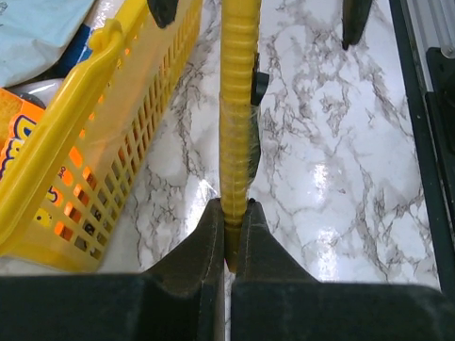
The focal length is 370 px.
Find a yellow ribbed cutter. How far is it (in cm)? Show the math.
Position in the image: (239, 74)
Opposite edges: (220, 102), (259, 102)
Size in the image = 259 − 220 = 39 px
True size ≈ 1.1 cm
Depth = focal length × true size ÷ size in the image = 370 × 1.1 ÷ 39 = 10.4 cm
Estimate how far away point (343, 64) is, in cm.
57.2
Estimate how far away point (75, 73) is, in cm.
21.2
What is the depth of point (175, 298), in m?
0.042
